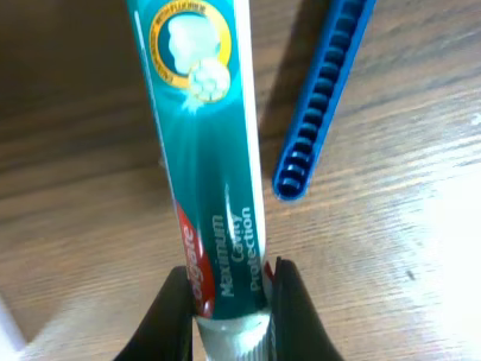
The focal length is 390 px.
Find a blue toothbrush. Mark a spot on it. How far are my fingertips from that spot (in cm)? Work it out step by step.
Where the fingertips would meet: at (210, 287), depth ~ 9.5 cm
Blue toothbrush: at (329, 62), depth ~ 11.4 cm
Forward = object depth - fingertip depth = 11.4 - 9.5 = 1.9 cm
Right of the fingertips ~ 3.5 cm
Down from the fingertips ~ -6.0 cm
Total distance = sqrt(forward**2 + right**2 + down**2) = sqrt(1.9**2 + 3.5**2 + (-6.0)**2) = 7.2 cm
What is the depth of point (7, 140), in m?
0.137
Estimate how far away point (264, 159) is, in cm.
12.9
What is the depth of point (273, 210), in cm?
13.4
